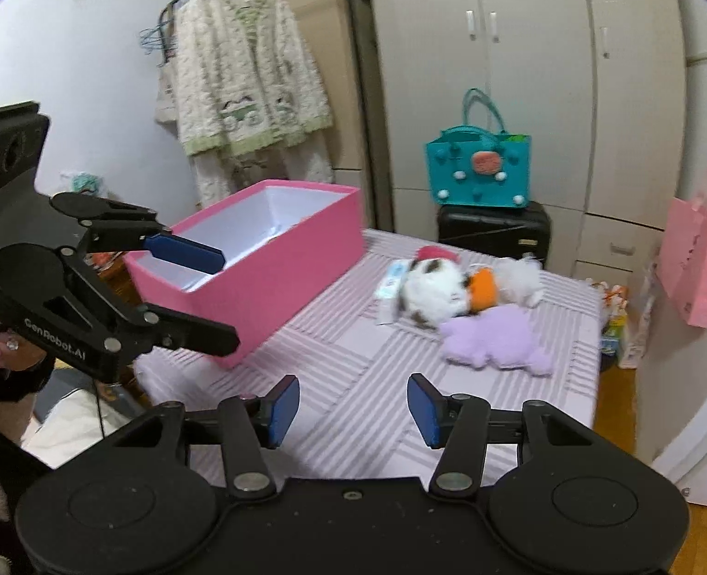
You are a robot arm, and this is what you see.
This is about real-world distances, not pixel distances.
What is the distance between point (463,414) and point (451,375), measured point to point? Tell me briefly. Point (463,414) and point (451,375) sit about 25.3 centimeters from each other.
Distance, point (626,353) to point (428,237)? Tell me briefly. The distance of point (626,353) from point (428,237) is about 88.9 centimeters.
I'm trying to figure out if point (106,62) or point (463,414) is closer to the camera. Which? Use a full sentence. Checking point (106,62) against point (463,414), the one with less depth is point (463,414).
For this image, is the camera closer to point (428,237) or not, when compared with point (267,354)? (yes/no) No
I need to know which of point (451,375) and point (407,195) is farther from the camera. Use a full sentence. In this photo, of point (451,375) and point (407,195), the more distant one is point (407,195).
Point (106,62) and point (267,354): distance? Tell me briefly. From point (106,62) to point (267,354) it is 152.2 centimeters.
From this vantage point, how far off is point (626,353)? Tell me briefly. The distance between the lens and point (626,353) is 94.8 centimeters.
